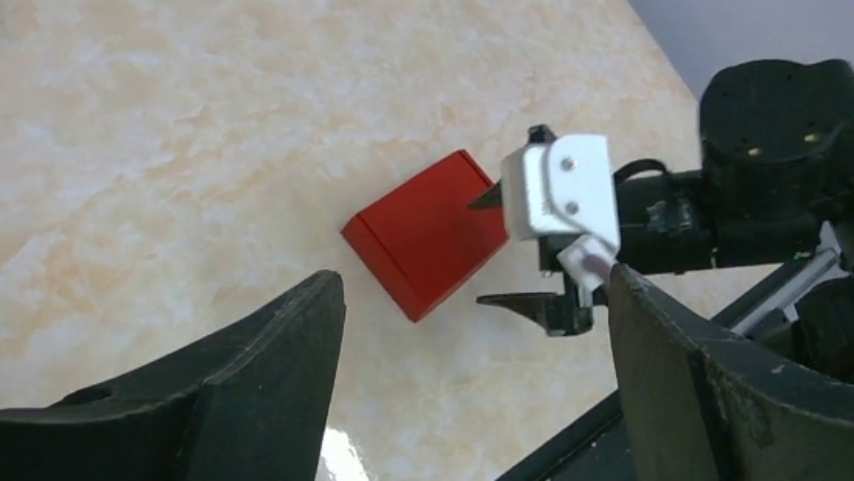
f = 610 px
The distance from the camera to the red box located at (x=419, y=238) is 431 mm.
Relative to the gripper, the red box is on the left.
